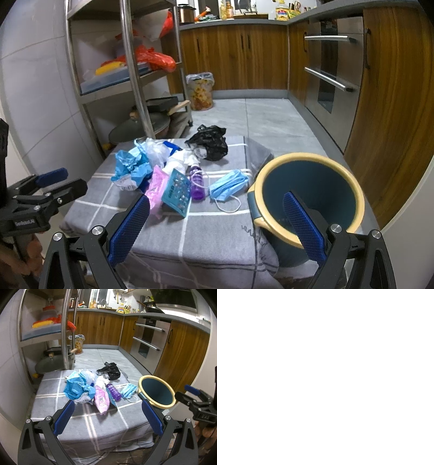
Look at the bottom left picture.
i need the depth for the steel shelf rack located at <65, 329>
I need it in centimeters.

34.7 centimeters.

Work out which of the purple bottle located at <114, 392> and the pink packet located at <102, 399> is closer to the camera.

The pink packet.

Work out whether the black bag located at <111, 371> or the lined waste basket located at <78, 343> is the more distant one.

The lined waste basket.

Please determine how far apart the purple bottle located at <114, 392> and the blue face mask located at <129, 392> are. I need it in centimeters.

6.9 centimeters.

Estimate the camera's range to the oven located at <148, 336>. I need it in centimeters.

80.9 centimeters.

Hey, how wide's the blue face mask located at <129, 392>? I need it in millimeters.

56 millimeters.

